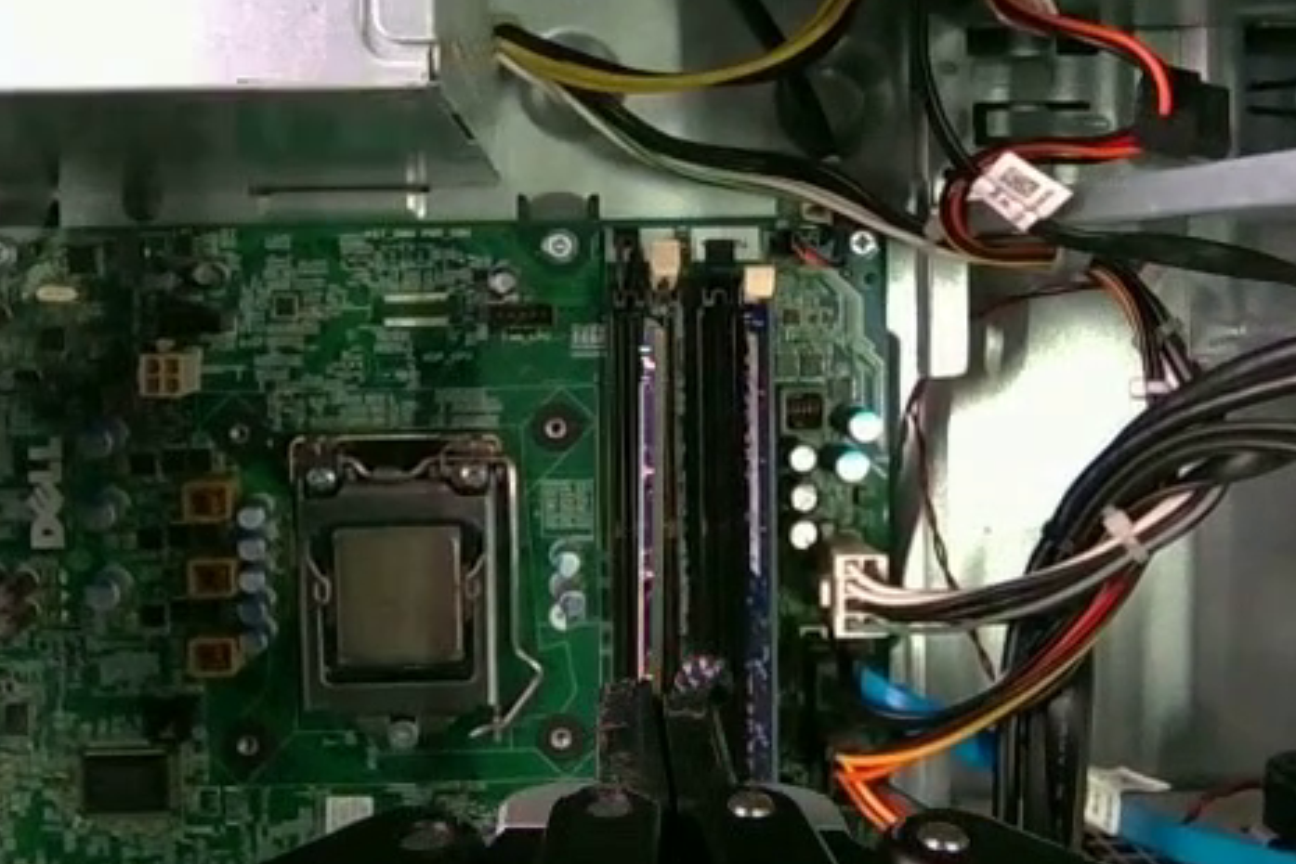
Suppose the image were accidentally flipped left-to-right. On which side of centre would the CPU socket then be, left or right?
Right

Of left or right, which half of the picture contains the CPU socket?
Left

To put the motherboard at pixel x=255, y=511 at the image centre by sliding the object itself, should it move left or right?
Right

